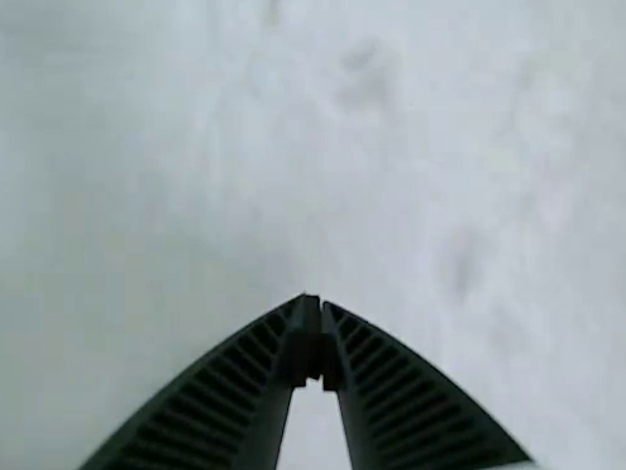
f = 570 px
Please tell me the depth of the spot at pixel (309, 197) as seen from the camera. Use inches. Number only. 6.3
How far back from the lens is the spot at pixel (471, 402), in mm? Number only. 94
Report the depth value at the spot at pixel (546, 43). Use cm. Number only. 15.5
